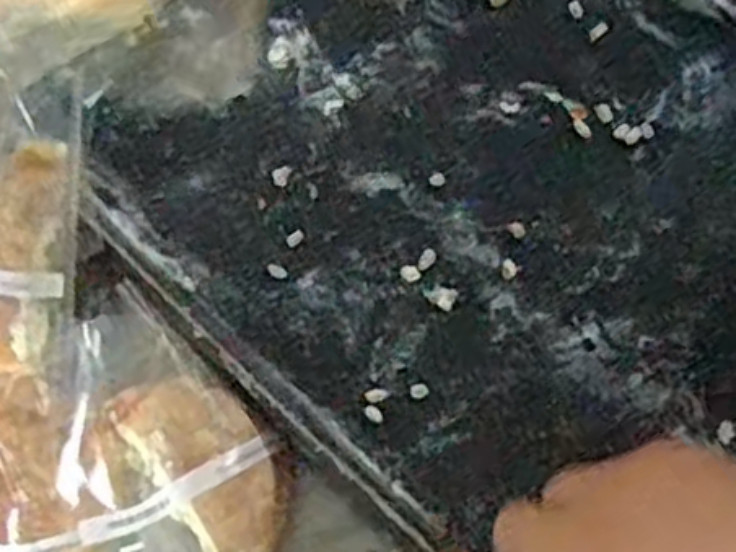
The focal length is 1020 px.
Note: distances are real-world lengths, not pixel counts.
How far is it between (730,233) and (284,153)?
0.884ft

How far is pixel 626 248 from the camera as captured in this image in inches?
22.93

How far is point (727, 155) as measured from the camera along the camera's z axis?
0.599 meters

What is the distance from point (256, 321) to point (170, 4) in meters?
0.226

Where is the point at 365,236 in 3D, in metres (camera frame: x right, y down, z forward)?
(0.000, -0.022, 0.596)

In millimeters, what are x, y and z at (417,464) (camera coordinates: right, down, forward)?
(27, 101, 536)

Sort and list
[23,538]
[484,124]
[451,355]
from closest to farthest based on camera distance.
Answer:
[23,538] < [451,355] < [484,124]

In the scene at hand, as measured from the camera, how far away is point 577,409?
21.43 inches

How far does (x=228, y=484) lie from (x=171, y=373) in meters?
0.068

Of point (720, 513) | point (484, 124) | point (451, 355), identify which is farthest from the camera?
point (484, 124)

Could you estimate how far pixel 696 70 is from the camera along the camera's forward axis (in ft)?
2.041

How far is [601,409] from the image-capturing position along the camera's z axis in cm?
54.2

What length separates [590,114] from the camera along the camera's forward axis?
61.5cm

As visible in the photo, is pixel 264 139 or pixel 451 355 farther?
pixel 264 139

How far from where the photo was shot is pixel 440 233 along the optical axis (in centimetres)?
59.1

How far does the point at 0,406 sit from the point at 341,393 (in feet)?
0.586

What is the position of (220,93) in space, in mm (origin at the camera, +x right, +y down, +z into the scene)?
(-89, -112, 645)

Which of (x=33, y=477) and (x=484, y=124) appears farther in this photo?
(x=484, y=124)

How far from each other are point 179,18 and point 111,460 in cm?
29.4

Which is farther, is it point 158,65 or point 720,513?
point 158,65

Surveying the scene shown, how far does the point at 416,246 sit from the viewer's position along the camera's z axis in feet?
1.931

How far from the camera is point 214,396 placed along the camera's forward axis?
538 millimetres

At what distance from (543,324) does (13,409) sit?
28.6 cm
